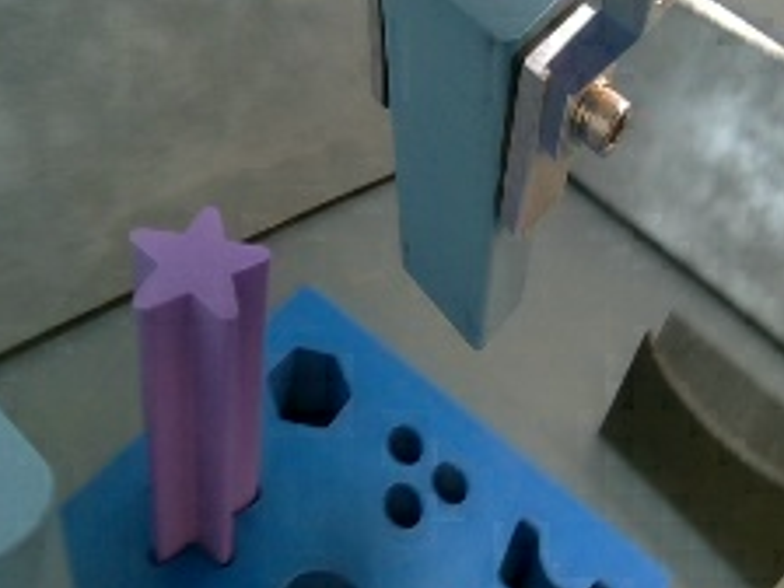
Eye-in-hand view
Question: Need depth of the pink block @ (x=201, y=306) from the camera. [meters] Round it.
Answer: 0.16

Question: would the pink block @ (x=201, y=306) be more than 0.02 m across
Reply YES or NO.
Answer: YES

